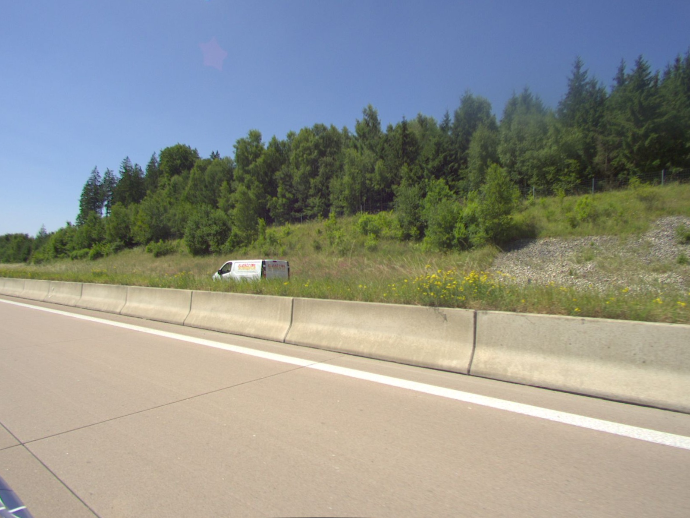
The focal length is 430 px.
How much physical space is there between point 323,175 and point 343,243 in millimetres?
21785

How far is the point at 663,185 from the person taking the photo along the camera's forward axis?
36242mm

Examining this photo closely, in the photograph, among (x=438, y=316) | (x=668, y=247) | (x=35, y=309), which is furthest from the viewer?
(x=668, y=247)

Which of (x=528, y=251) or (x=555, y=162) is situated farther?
(x=555, y=162)

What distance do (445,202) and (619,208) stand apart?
41.2 ft

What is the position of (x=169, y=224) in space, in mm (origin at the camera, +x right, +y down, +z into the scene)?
(-31848, -6048, 76426)

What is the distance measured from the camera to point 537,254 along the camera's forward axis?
31.8 m

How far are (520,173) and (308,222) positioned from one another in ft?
95.1

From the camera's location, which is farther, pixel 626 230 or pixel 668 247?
pixel 626 230

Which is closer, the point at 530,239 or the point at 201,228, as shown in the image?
the point at 530,239

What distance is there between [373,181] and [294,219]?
15.4m

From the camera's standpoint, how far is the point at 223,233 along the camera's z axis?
6070cm

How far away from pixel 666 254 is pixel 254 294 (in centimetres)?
2769

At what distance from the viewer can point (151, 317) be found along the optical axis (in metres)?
11.0

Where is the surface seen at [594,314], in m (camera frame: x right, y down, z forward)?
(2.88, 0.63, 5.15)

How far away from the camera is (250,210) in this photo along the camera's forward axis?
5659 cm

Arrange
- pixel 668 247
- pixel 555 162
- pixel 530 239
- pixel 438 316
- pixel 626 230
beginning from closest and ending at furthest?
pixel 438 316, pixel 668 247, pixel 626 230, pixel 530 239, pixel 555 162

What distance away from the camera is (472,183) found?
49302 mm

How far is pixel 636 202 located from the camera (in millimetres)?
34045

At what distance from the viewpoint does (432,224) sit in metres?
37.4

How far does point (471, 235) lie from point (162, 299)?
28907 millimetres

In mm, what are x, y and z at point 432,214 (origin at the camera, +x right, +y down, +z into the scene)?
(7370, -3646, 36930)

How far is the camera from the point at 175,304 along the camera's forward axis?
1061 cm
